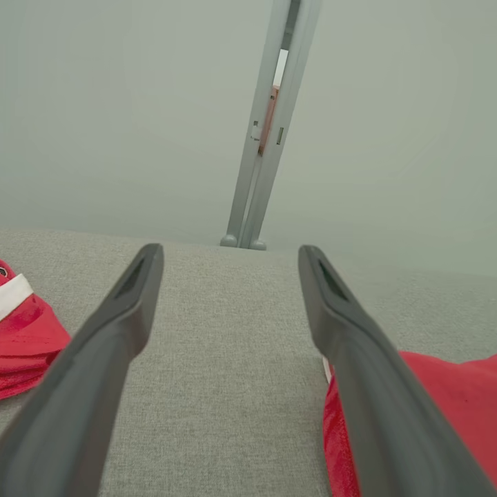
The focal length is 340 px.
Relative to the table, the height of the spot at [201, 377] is 0 cm.
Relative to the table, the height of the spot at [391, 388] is 17 cm.
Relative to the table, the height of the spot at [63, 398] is 16 cm.
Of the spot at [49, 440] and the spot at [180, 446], the spot at [180, 446] is lower.
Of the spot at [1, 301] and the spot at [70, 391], the spot at [1, 301] is lower.
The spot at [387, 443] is 16 cm above the table.
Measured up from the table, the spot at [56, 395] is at 16 cm.
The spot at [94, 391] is 15 cm above the table.
